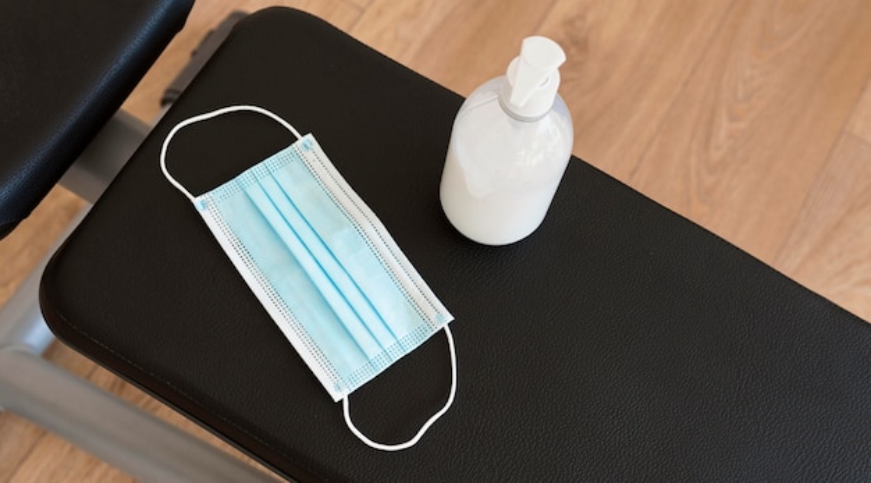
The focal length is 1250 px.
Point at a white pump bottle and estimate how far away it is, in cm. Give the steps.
Position in the image: (509, 151)
Opposite edges: (479, 240), (546, 39)
Size in the image = √((546 − 479)² + (240 − 39)²) = 212 px
Actual size ≈ 13.5 cm
Depth = focal length × actual size ÷ size in the image = 1250 × 13.5 ÷ 212 = 79.6 cm
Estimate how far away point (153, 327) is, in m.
0.823
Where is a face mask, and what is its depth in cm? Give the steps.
Position in the image: (322, 267)
Opposite edges: (202, 114), (438, 415)
Size in the image = √((438 − 202)² + (415 − 114)²) = 382 px
Actual size ≈ 26.2 cm
Depth = focal length × actual size ÷ size in the image = 1250 × 26.2 ÷ 382 = 85.7 cm
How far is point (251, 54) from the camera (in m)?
0.914
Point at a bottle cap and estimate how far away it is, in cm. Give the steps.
Position in the image: (533, 78)
Opposite edges: (519, 116), (547, 38)
Size in the image = √((547 − 519)² + (116 − 38)²) = 83 px
Actual size ≈ 5.0 cm
Depth = focal length × actual size ÷ size in the image = 1250 × 5.0 ÷ 83 = 75.3 cm
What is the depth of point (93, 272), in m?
0.834
